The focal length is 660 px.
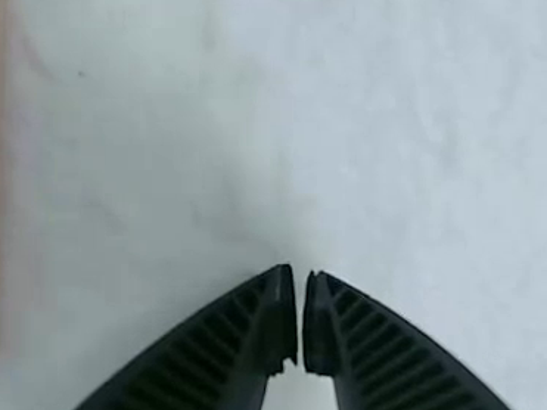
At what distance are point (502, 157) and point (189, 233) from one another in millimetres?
60

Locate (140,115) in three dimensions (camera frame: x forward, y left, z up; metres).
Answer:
(0.120, 0.023, 0.016)

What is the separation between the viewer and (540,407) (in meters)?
0.131

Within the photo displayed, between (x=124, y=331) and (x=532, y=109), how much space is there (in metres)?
0.087

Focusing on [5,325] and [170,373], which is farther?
[5,325]

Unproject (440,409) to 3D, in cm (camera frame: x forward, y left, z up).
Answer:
(9.0, -2.3, -2.8)

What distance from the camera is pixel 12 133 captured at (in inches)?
4.73

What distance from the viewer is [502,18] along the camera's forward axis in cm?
11.8

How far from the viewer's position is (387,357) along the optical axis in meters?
0.100

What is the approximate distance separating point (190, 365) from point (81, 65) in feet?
0.180

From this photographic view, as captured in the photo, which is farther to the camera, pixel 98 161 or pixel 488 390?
pixel 98 161

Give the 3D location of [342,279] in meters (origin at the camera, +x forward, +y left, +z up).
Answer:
(0.126, -0.013, -0.014)

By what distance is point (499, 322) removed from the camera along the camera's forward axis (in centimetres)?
12.8

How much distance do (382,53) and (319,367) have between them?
0.057 meters

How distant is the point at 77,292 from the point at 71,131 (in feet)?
0.096

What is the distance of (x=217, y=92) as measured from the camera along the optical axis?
11.9 cm

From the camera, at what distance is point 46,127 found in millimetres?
120

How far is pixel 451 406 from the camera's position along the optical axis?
9.0 cm

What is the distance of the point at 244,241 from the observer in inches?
4.89

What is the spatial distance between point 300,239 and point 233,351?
0.028 m
